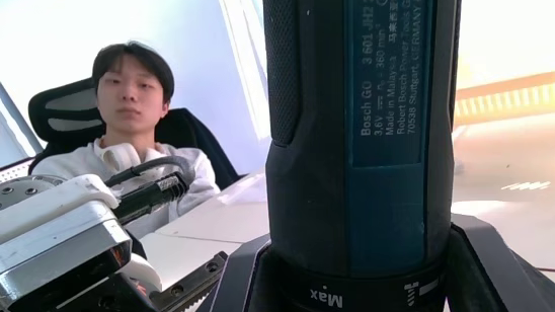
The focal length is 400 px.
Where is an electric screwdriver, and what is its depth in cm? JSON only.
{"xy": [361, 46], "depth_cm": 5.9}
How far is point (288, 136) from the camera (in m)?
0.07
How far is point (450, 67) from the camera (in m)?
0.07
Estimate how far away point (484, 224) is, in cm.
8.3
